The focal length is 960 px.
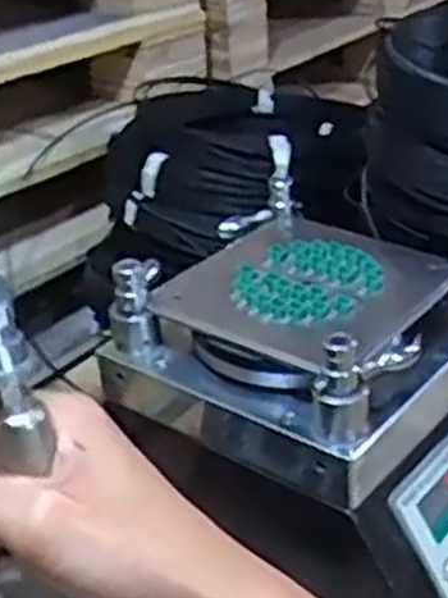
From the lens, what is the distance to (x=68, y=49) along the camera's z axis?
110.8 centimetres

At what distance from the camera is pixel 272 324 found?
64.1cm

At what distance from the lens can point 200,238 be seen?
0.99m

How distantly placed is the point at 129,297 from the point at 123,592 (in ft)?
1.22

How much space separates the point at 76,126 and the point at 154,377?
59.5 cm

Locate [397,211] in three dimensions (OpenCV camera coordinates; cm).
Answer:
(15.2, -7.6, 83.4)

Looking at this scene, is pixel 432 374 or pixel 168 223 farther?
pixel 168 223

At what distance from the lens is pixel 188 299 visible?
67.3cm

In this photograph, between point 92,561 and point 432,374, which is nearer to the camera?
point 92,561

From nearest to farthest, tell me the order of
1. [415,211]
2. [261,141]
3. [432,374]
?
[432,374], [415,211], [261,141]

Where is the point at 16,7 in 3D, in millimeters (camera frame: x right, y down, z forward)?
(-253, -357, 1194)

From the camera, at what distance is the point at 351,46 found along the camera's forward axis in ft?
5.24

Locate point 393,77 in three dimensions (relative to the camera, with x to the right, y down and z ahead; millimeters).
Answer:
(143, -186, 801)

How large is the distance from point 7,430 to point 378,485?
1.058 feet

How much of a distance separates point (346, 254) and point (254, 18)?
28.03 inches

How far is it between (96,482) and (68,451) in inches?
0.69

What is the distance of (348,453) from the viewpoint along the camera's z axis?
0.58 metres

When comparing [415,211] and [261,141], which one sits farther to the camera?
[261,141]

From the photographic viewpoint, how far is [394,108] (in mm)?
806

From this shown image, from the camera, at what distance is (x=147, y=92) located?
1106mm

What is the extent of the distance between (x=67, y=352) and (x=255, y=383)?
2.210 feet

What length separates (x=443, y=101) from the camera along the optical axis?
29.83 inches

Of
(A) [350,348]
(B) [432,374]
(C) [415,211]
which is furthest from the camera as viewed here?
(C) [415,211]
